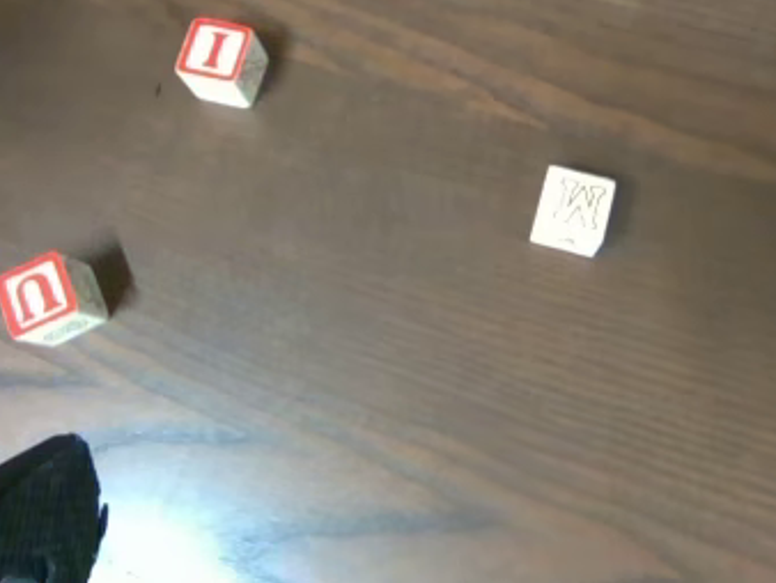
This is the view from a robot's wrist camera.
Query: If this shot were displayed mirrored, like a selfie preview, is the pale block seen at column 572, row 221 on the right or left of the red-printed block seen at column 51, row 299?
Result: left
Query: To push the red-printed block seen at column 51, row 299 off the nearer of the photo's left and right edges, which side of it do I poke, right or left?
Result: right
